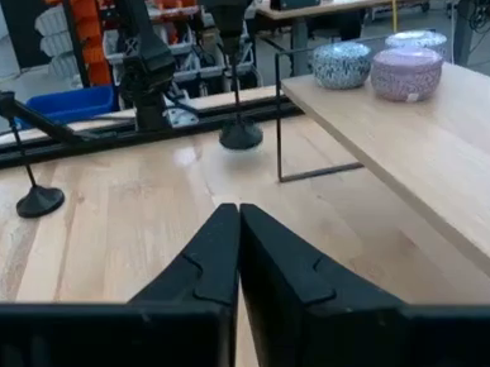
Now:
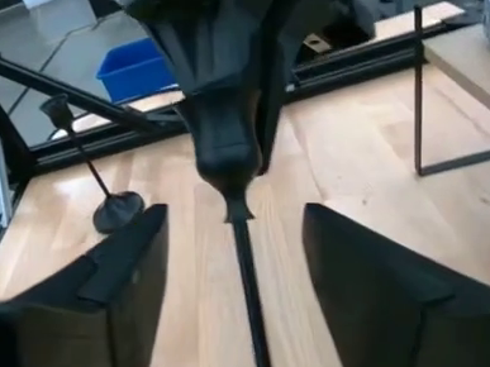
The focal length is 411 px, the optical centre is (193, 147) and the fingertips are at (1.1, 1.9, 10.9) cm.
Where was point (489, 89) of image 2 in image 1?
[316, 108]
